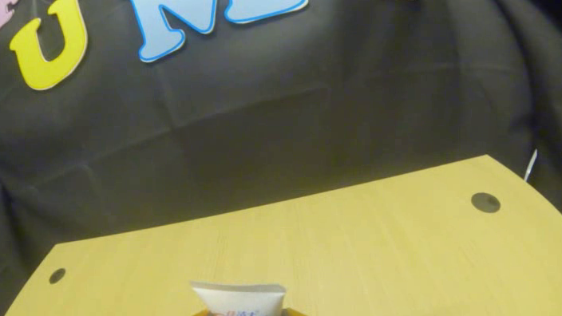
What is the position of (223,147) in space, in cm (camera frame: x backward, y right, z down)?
(-49.4, -11.1, -2.5)

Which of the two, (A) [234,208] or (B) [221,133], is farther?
(A) [234,208]

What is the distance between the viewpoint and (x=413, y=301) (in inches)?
8.45

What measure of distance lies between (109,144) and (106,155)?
3.2 cm

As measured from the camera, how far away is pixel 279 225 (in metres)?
0.409

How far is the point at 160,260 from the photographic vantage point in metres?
0.358

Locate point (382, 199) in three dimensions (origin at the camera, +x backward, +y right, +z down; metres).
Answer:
(-0.415, 0.177, 0.072)

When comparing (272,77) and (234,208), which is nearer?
(272,77)

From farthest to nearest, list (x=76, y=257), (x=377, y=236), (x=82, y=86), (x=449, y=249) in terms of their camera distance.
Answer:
(x=82, y=86)
(x=76, y=257)
(x=377, y=236)
(x=449, y=249)

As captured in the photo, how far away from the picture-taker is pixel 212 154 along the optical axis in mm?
498

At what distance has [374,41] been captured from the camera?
1.397 ft

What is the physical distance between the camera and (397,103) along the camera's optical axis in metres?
0.469

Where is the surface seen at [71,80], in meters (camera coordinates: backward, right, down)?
(-0.430, -0.466, -0.241)

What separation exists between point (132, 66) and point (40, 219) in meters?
0.651

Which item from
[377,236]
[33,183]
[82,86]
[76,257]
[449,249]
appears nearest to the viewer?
[449,249]

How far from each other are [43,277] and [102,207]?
26.6 centimetres

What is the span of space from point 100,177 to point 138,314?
40.9cm

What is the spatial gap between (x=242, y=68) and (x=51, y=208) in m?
0.710

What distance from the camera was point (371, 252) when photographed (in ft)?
1.002

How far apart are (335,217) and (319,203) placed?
0.055 meters

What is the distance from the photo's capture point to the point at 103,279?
0.319 m

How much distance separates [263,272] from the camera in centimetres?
31.1

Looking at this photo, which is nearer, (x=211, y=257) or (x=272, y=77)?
(x=211, y=257)
